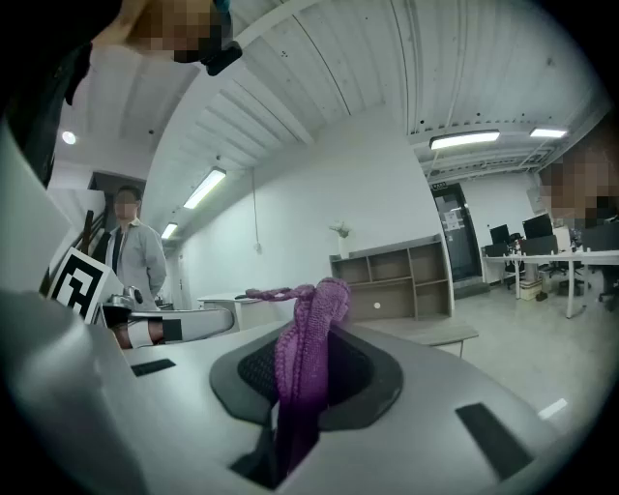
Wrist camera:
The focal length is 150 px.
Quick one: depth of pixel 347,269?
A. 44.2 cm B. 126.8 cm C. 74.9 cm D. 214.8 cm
B
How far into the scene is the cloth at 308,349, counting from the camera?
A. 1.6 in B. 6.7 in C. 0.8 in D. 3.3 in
D
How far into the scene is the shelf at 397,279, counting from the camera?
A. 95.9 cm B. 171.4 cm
A
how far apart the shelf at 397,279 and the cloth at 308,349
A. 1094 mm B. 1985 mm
A
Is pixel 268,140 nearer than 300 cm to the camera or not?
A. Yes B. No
A
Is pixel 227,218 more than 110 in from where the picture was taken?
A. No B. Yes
A
